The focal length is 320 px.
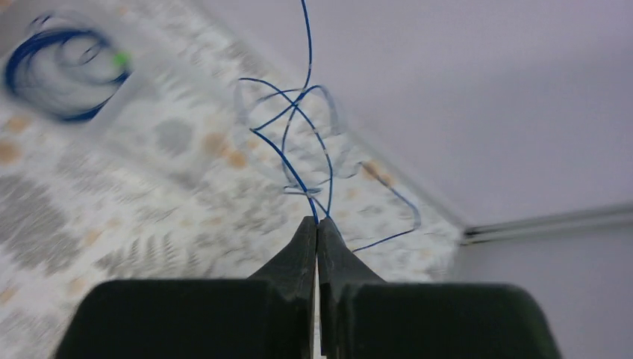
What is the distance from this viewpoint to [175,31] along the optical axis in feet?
1.716

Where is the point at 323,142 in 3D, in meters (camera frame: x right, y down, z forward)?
(0.007, -0.075, 0.598)

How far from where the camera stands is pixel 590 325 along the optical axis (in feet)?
1.506

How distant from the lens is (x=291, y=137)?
0.569 metres

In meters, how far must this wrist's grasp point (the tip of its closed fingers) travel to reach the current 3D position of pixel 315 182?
0.419

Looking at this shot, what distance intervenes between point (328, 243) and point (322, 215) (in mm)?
454

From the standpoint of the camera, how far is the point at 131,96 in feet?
1.524

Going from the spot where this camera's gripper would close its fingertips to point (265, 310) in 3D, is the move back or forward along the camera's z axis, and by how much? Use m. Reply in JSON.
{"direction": "back", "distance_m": 0.117}

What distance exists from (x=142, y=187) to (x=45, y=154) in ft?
0.383

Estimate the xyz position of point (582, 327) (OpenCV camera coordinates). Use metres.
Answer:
(0.384, 0.210, 0.466)

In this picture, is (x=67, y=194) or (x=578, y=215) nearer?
(x=67, y=194)

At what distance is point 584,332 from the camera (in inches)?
18.13

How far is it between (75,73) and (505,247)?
0.800m

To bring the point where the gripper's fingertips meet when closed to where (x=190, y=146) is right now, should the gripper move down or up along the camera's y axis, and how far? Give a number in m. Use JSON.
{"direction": "up", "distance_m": 0.073}

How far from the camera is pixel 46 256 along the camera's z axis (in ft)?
1.240

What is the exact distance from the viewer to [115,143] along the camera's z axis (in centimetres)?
44.1

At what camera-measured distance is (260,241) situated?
0.498 metres

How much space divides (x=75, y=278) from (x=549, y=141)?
668mm

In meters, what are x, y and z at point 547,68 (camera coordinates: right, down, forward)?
(0.284, -0.143, 0.398)

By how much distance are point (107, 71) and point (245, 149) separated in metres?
0.221

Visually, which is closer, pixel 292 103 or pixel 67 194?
pixel 67 194

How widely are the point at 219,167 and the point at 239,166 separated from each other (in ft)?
0.103

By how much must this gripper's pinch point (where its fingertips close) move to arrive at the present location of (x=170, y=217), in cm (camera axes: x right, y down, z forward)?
(-20.8, 2.9, 30.0)

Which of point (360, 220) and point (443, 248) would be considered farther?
point (443, 248)

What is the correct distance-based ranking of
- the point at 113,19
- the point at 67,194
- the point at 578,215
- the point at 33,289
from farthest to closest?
the point at 578,215 → the point at 113,19 → the point at 67,194 → the point at 33,289

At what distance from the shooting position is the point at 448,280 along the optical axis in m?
0.648

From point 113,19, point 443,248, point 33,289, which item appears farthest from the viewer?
point 443,248
